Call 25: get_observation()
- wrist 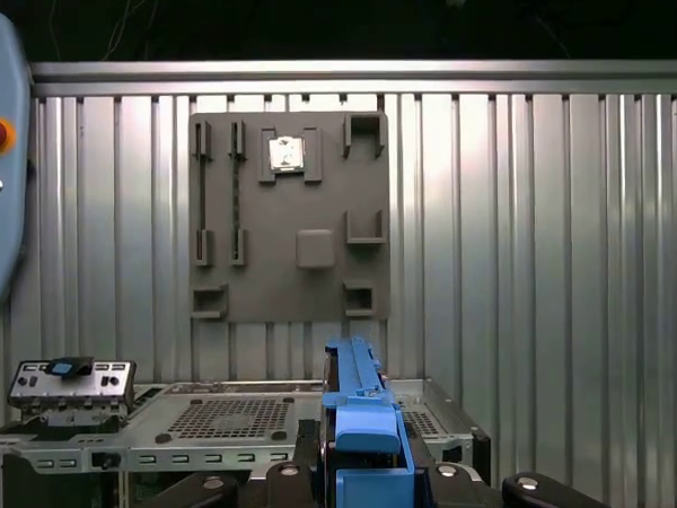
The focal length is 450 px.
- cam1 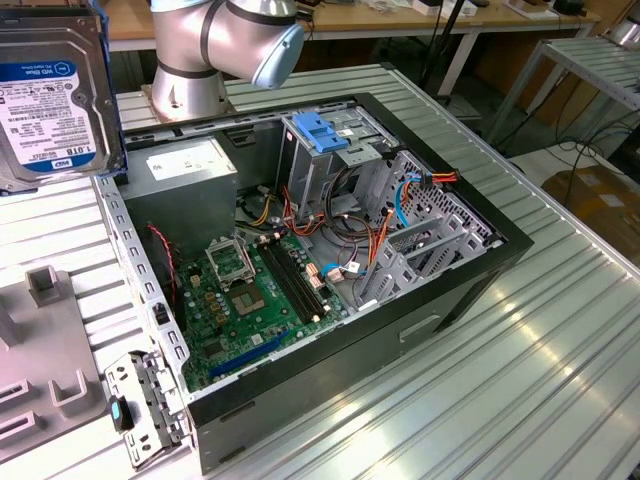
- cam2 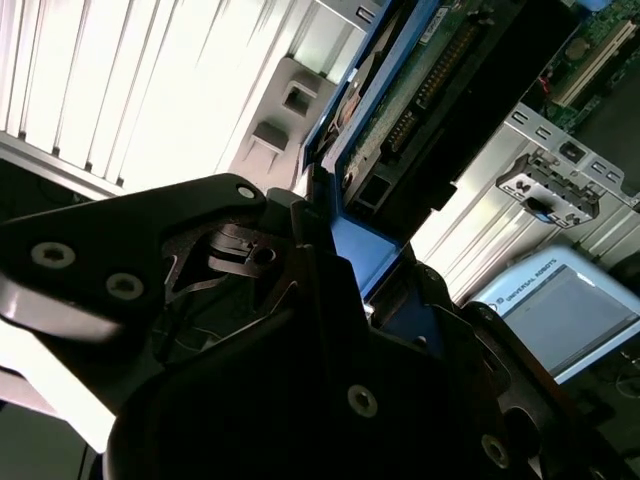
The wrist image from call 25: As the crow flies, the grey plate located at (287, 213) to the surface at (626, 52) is 135cm.
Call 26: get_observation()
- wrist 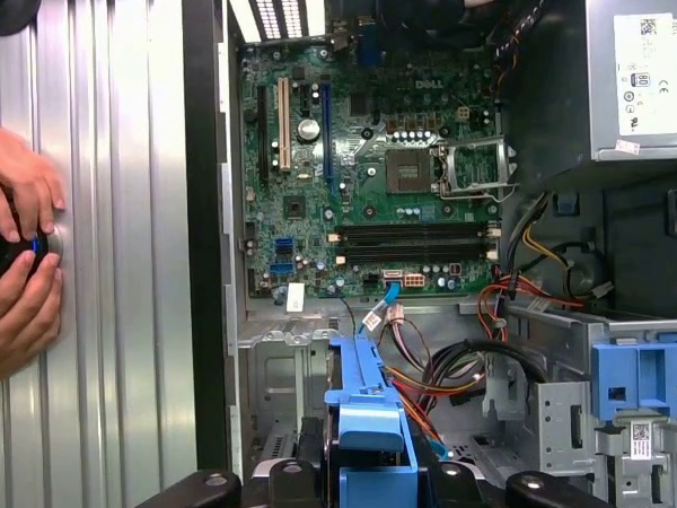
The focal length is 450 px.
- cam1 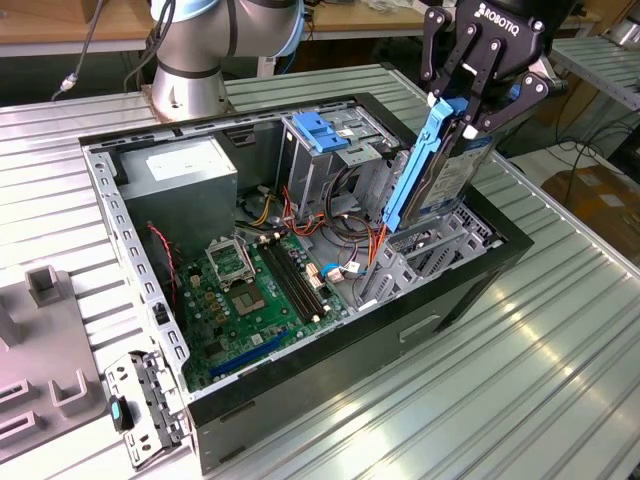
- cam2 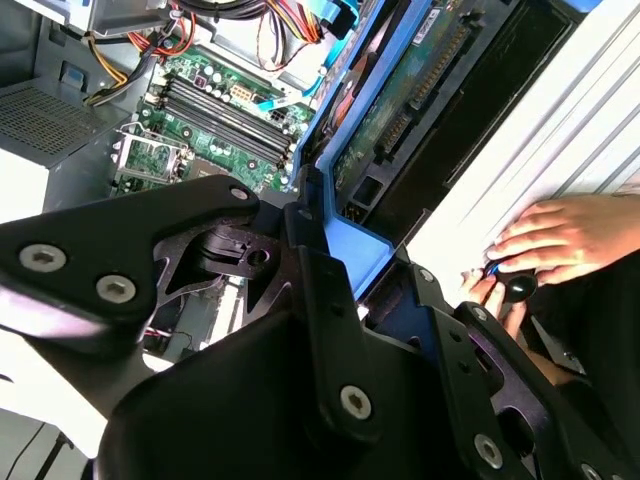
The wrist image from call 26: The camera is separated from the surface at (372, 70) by 43cm.
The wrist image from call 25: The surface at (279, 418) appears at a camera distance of 34cm.
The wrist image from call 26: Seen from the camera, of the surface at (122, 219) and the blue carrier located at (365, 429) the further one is the surface at (122, 219).
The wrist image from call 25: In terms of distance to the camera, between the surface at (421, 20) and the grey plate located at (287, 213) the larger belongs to the surface at (421, 20).
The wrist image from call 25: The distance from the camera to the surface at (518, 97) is 48cm.
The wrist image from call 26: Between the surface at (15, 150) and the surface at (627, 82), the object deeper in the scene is the surface at (15, 150).
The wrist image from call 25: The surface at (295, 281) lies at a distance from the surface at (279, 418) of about 15cm.
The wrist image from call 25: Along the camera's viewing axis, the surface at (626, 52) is 132cm out.
